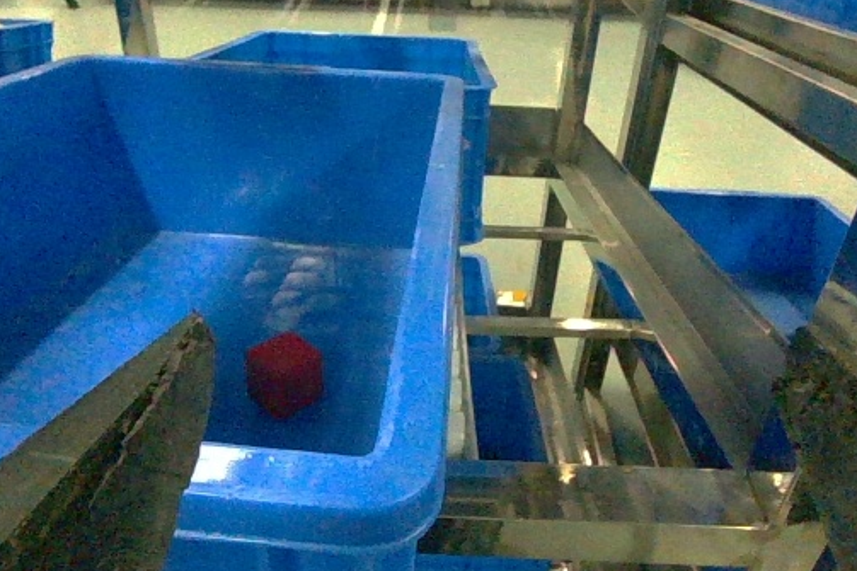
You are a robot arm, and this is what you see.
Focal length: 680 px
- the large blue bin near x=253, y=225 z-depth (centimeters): 65
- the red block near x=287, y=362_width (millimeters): 53
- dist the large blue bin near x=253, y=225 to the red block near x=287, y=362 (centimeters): 25
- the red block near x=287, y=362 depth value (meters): 0.42
